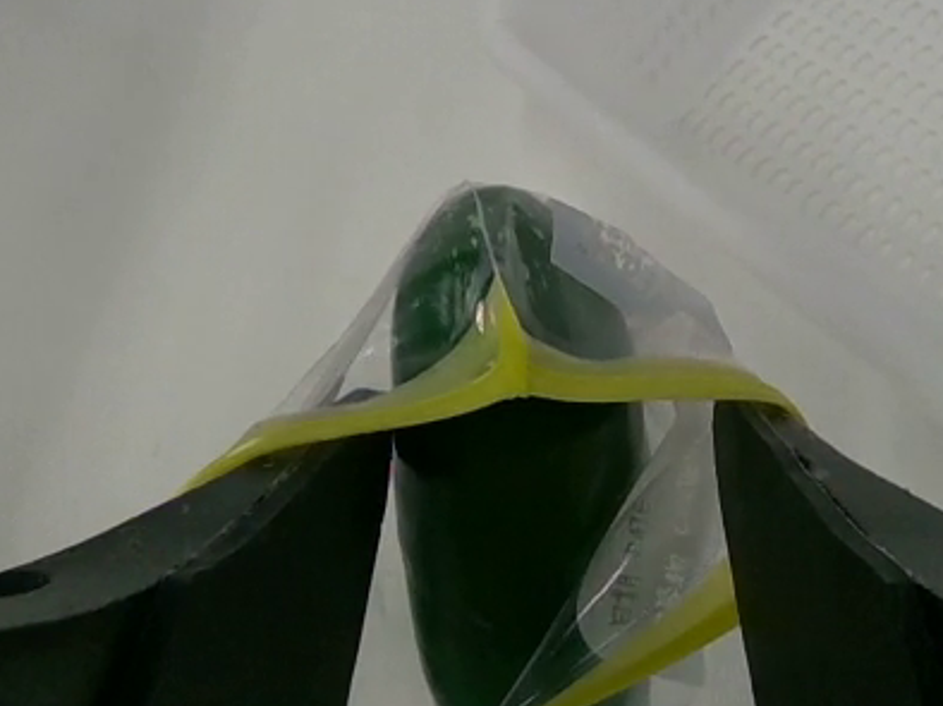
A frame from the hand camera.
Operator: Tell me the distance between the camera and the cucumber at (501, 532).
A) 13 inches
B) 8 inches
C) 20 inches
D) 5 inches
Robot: D
